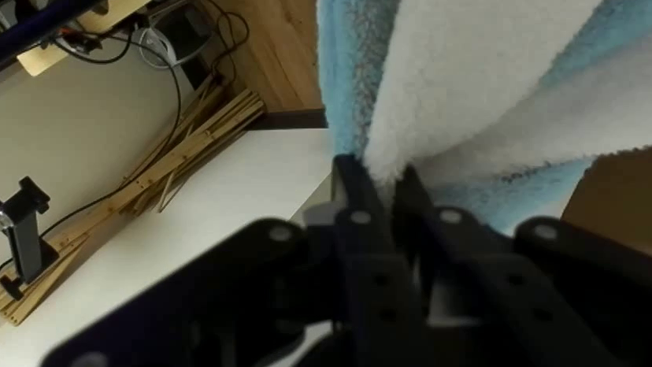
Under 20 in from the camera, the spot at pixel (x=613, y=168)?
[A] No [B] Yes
[A]
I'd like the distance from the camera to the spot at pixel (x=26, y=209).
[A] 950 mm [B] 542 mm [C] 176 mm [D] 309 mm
[B]
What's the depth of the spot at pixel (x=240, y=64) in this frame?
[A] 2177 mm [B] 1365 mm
[A]
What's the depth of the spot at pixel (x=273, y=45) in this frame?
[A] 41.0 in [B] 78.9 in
[B]
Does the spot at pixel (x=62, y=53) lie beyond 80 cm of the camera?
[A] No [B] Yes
[B]
